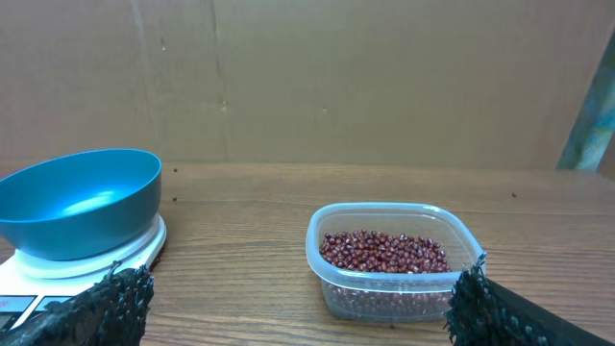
the bowl located at column 80, row 202 vs the scale located at column 41, row 282 gripper proximity = The scale
